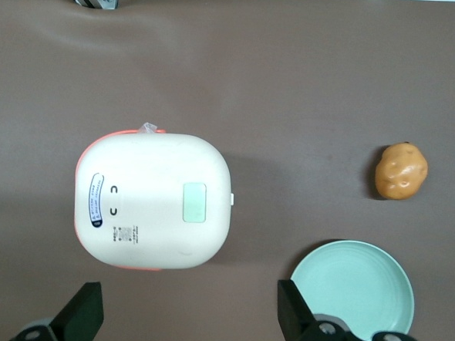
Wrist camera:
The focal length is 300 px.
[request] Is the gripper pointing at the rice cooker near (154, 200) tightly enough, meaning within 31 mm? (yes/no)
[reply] no
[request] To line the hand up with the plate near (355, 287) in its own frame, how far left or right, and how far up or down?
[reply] 24.6 cm to the right; 17.2 cm down
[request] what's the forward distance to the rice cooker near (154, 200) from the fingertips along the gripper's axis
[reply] 18.7 cm
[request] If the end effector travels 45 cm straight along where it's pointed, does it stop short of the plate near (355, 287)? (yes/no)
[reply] no
